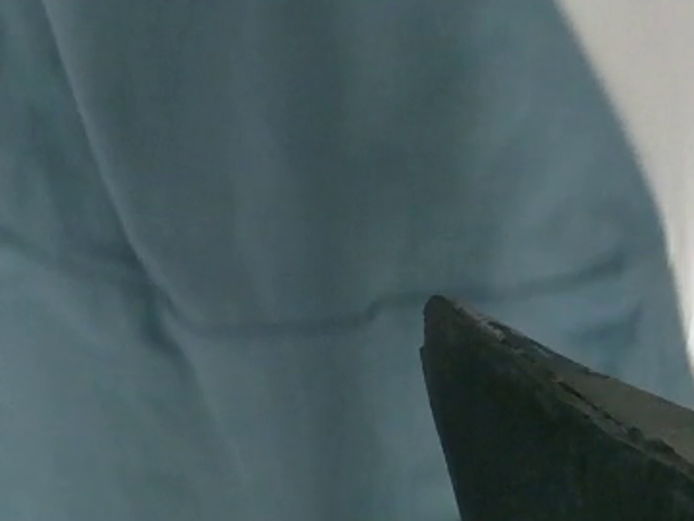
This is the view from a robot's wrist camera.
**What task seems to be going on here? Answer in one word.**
Folding

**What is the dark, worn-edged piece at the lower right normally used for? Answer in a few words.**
Gripping things

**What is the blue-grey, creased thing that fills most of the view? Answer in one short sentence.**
It is a piece of cloth.

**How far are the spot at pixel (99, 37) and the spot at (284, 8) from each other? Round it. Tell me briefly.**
Around 2 inches, point to point.

